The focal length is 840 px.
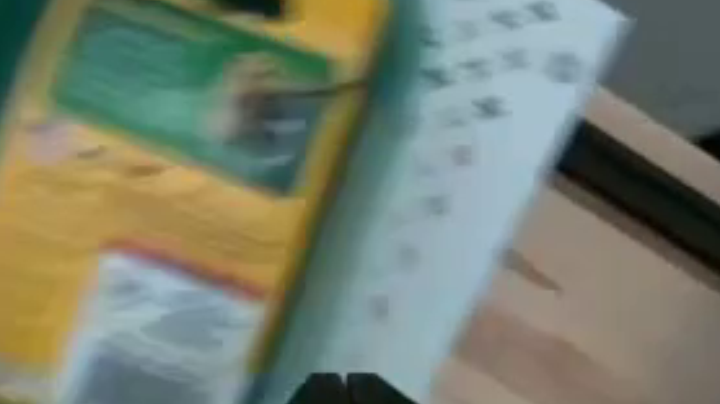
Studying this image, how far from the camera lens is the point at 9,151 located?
0.680 ft

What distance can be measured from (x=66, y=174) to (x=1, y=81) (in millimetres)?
31

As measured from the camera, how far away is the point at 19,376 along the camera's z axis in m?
0.204

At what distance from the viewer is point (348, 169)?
232 mm

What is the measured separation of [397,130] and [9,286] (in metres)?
0.111

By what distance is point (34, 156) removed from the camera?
20.8 cm

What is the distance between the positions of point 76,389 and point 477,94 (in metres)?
0.135

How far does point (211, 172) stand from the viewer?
0.710ft

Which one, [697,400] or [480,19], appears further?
[697,400]

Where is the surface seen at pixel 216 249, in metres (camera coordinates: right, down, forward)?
(-0.038, 0.013, 0.215)

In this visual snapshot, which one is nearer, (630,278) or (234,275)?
(234,275)

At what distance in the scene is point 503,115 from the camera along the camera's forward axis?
24.3 centimetres

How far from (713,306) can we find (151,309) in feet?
0.953

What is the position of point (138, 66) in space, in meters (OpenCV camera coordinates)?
(-0.057, -0.035, 0.215)

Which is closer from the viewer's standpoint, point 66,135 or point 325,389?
point 325,389

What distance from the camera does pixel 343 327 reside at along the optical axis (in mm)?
227

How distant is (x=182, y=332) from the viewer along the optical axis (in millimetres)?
214
